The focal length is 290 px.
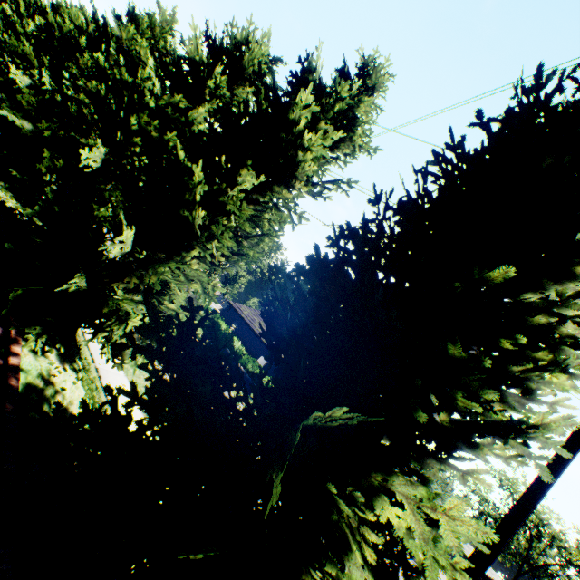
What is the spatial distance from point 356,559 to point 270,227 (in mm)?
6660

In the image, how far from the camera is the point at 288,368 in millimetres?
3805

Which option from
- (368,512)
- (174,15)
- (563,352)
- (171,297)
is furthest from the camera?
(174,15)

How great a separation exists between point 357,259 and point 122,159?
33.6ft

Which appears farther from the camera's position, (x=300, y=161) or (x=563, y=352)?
(x=300, y=161)

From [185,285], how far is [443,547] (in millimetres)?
6564

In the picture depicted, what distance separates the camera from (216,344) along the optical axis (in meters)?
2.48

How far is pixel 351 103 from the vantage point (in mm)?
7219

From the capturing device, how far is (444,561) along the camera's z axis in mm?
2453

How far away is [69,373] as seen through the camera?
19.3 feet

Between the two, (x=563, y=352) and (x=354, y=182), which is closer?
(x=563, y=352)

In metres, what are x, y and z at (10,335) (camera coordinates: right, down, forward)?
(-4.77, 0.78, 4.95)

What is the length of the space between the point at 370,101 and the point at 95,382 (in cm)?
1040

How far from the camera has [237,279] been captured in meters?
56.5

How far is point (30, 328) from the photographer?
5.16 meters

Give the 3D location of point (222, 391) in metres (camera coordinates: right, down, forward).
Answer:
(-0.95, 1.42, 4.06)

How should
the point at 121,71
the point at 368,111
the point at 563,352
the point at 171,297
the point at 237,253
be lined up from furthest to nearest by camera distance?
the point at 121,71 > the point at 368,111 > the point at 237,253 > the point at 171,297 > the point at 563,352

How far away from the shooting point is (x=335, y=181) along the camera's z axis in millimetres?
7766

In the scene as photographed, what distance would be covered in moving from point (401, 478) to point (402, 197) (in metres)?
4.56

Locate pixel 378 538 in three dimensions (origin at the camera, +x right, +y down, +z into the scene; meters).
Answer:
(0.84, 2.36, 2.75)

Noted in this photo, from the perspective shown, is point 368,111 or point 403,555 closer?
point 403,555

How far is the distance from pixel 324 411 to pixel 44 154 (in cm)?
977

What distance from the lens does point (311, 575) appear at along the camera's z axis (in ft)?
8.53
